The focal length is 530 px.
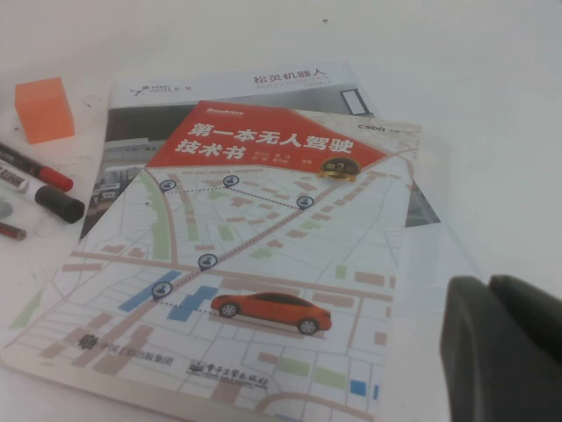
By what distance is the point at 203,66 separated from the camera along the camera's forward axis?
1.676ft

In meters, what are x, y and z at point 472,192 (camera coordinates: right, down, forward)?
(0.130, -0.016, 0.348)

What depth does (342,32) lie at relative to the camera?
557 mm

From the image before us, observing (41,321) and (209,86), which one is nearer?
(41,321)

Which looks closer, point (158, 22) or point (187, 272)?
point (187, 272)

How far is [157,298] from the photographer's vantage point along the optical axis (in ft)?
0.88

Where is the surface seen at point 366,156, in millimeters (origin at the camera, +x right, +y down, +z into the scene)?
(61, -40, 349)

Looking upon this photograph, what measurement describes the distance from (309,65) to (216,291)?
0.986 ft

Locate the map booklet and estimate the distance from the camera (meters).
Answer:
(237,264), 0.284 meters

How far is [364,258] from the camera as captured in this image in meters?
0.28

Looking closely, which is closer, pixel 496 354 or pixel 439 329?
pixel 496 354

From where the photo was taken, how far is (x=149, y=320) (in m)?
0.26

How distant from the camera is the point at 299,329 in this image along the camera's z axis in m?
0.25

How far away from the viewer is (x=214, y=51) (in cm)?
53.7

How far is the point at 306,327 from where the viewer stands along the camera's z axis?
25.0cm

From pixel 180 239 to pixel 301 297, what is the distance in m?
0.08

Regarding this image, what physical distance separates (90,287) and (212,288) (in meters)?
0.06

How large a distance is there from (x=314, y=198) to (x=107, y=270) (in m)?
0.13
